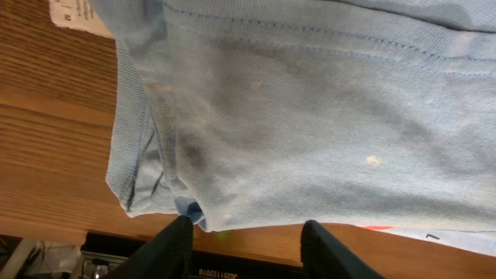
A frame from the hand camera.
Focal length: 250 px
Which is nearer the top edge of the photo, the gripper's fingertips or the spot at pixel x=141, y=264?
the gripper's fingertips
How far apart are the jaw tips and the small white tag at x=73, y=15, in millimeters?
108 mm
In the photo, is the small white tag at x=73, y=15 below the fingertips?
no
